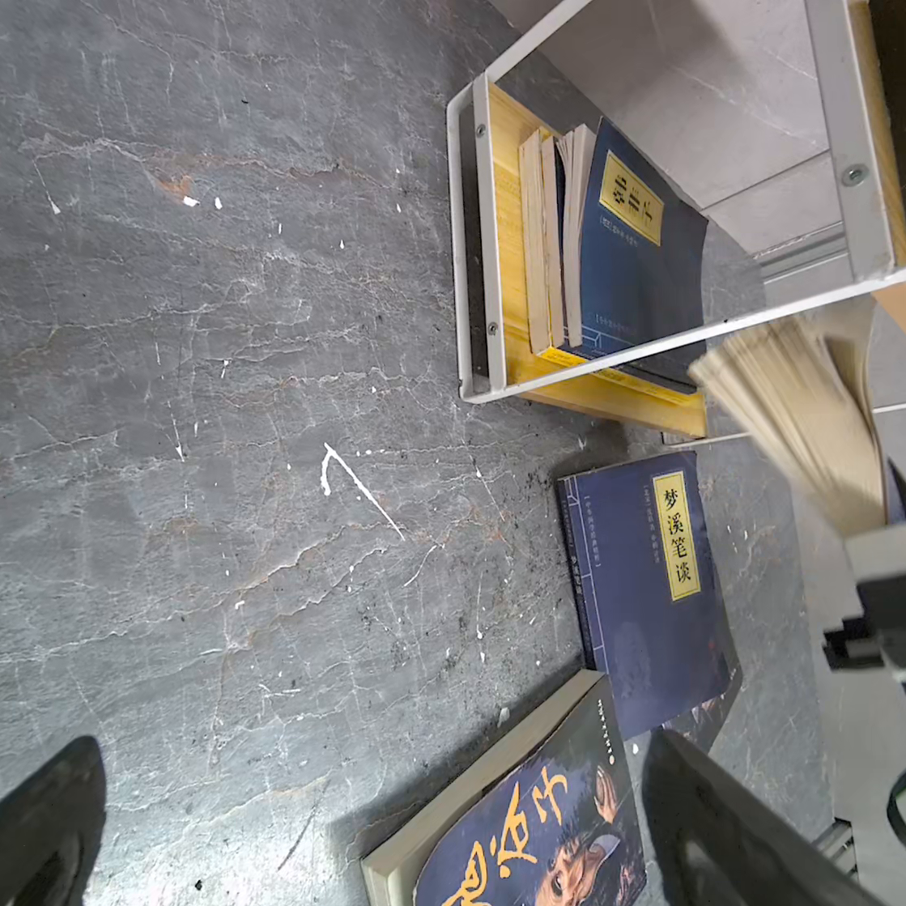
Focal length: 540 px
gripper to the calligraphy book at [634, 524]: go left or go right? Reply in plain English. Right, that's it.
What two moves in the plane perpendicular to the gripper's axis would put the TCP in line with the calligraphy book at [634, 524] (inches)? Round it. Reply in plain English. It's 8 in right and 5 in down in the gripper's frame.
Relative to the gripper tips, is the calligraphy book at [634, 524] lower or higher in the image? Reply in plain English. In the image, the calligraphy book at [634, 524] appears higher than the gripper tips.
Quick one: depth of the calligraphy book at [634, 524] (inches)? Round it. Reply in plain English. 16 in.
